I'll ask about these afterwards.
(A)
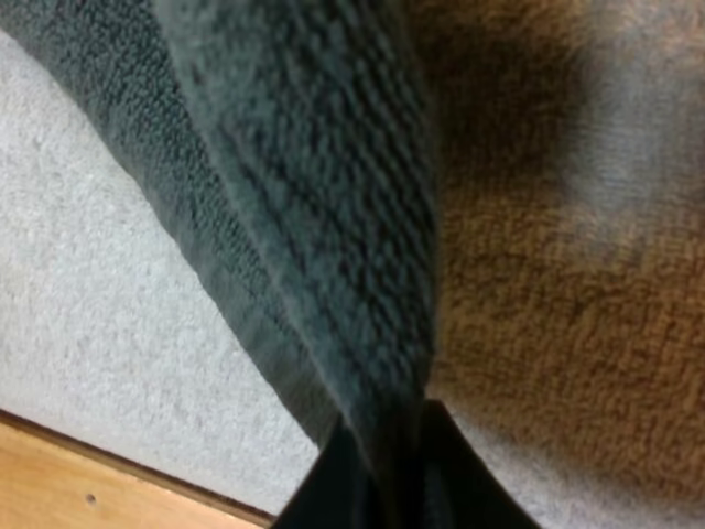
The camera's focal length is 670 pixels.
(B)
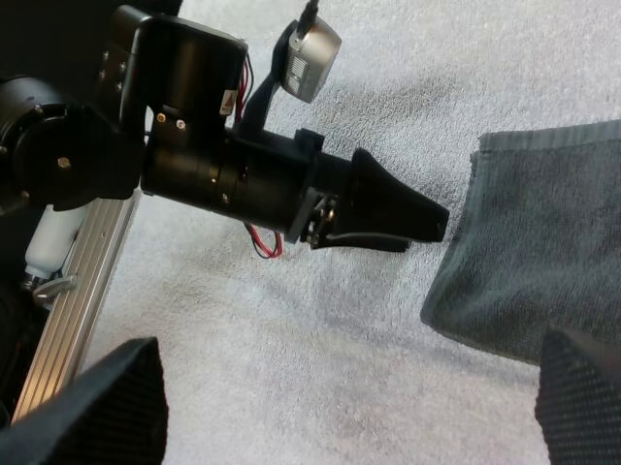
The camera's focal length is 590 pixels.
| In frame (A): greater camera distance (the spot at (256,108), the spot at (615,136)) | spot at (615,136) |
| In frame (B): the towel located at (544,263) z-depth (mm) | 357 |
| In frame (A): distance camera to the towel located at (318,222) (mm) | 113 |
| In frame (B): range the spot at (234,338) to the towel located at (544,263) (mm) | 284 |
